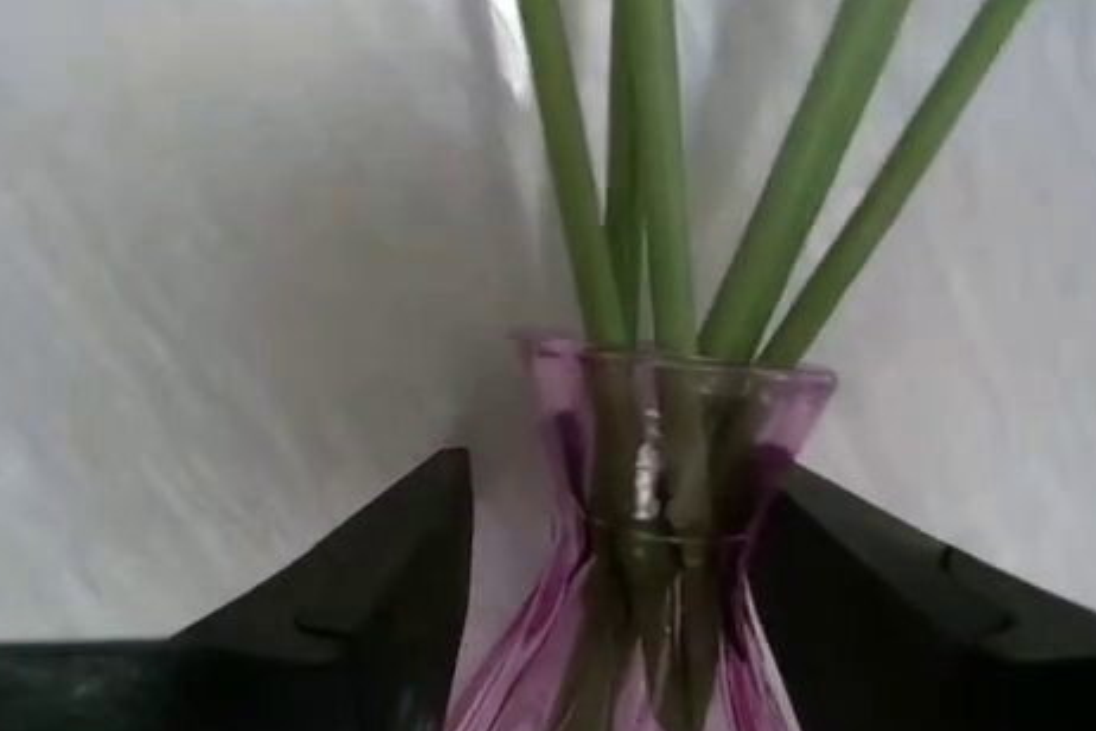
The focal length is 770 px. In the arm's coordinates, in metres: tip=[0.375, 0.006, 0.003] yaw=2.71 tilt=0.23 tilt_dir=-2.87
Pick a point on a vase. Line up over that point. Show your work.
Vase: at (625, 682)
Where the gripper would land: (606, 484)
Error right in the picture ≈ -0.001 m
Error up in the picture ≈ -0.022 m
Picture right, in the arm's axes = (cos(yaw), sin(yaw)) = (cos(2.71), sin(2.71)) = (-0.908, 0.418)
Picture up, in the arm's axes = (-sin(yaw), cos(yaw)) = (-0.418, -0.908)
Move = error right * picture right + error up * picture up = -0.001 * (-0.908, 0.418) + (-0.022) * (-0.418, -0.908) = (0.010, 0.020) m
New position = tip + move = (0.375, 0.006) + (0.010, 0.020) = (0.385, 0.026) m
Distance to move = sqrt(0.010^2 + 0.020^2) = 0.022 m
Lined up before moving (within 0.02 m)? 0.022 >= 0.02, so no
